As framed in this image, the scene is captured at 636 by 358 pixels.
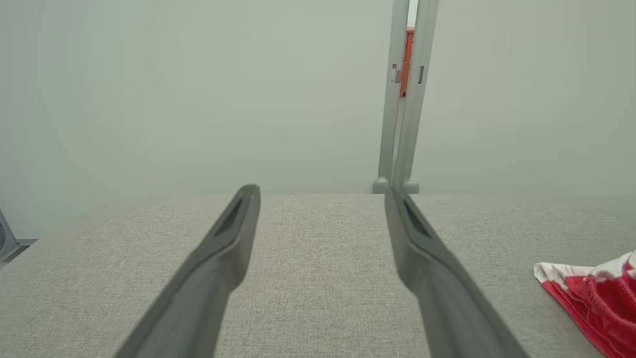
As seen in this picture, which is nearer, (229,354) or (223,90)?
(229,354)

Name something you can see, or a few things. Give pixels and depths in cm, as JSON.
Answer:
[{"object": "upright metal post", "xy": [413, 88], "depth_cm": 65.9}]

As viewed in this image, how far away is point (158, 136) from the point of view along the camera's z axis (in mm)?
700

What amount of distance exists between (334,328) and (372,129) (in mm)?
537

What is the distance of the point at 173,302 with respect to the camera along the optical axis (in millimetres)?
61

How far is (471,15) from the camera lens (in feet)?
1.951

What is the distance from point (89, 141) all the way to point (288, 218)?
1.986 feet

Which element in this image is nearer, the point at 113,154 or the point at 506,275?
the point at 506,275

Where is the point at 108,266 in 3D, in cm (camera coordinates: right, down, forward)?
(-20.8, 8.7, 30.1)

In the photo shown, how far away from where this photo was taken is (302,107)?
2.234ft

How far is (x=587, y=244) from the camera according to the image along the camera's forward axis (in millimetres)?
324

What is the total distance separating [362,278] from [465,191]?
1.911 ft

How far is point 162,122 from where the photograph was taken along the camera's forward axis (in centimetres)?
68.6

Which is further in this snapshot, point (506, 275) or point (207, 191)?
point (207, 191)

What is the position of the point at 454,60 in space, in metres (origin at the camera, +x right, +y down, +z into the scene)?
(0.277, -0.239, 0.631)

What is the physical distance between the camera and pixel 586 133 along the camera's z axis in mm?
701

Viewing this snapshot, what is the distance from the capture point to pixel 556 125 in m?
0.692

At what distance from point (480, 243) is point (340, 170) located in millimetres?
450
